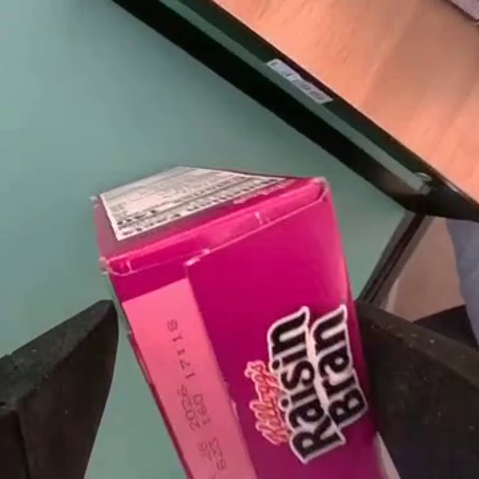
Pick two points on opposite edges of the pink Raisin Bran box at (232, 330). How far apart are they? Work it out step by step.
Actual span: about 4.0 cm
Edges: (135, 350), (353, 307)
Span in the image = sqrt((353 - 135)^2 + (350 - 307)^2) = 222 px
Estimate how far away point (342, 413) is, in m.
0.083
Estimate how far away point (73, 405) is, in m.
0.076
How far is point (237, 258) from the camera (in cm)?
7.1
